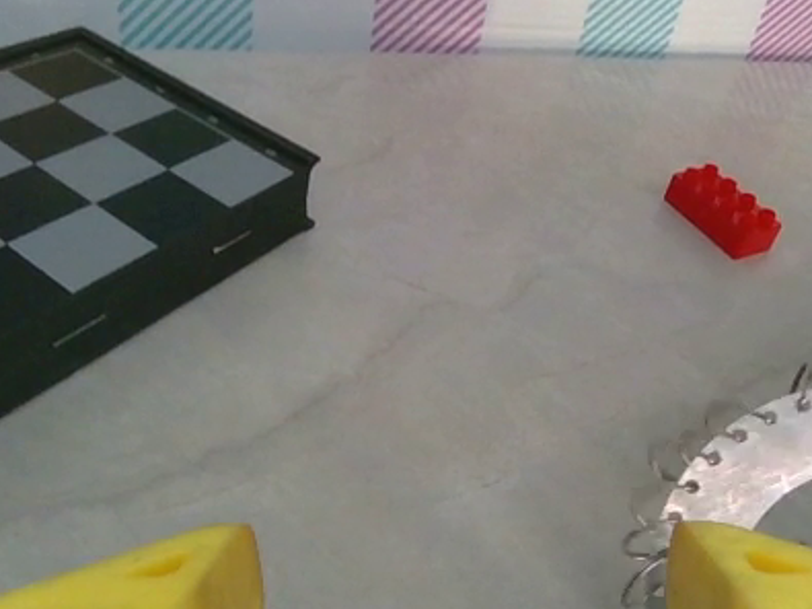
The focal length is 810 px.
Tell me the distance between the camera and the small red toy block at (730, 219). 467mm
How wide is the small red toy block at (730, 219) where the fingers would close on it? 32mm
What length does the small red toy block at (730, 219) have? 70mm
